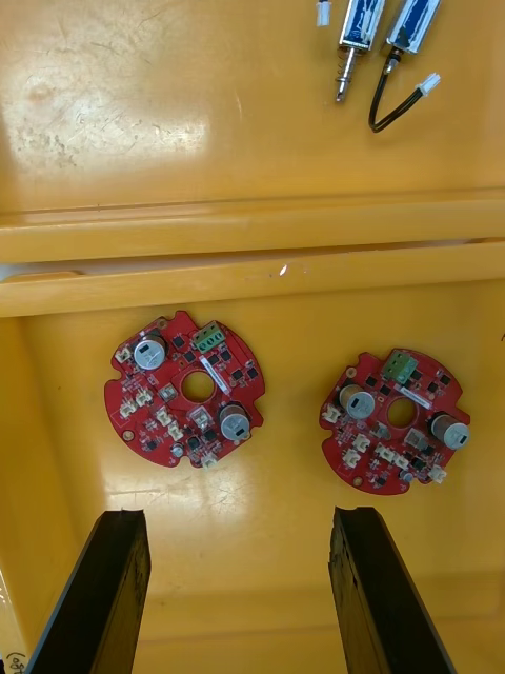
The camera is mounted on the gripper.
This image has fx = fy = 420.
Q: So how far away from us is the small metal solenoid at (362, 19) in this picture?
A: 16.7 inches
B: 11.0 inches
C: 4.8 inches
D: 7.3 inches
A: D
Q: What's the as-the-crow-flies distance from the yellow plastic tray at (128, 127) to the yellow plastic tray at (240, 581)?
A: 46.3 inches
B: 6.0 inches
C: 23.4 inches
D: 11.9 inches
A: D
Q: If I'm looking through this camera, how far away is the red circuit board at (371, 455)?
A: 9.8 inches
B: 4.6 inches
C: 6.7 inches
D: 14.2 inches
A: A
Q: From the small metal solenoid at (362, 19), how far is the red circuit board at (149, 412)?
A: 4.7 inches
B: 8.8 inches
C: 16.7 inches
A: B
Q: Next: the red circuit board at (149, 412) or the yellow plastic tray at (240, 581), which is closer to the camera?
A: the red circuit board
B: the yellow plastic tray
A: A
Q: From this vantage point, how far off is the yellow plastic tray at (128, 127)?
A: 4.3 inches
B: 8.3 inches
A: B
